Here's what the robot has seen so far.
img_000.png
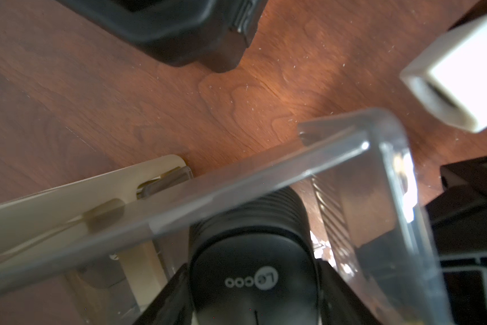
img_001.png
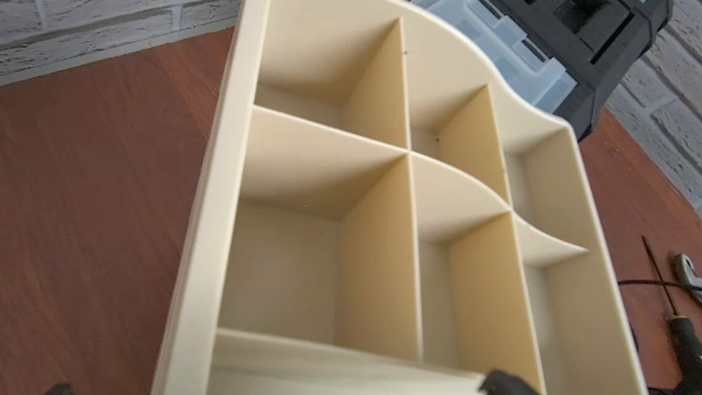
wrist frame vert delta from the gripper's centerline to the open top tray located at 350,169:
Up by 10 mm
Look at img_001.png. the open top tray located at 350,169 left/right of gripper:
Right
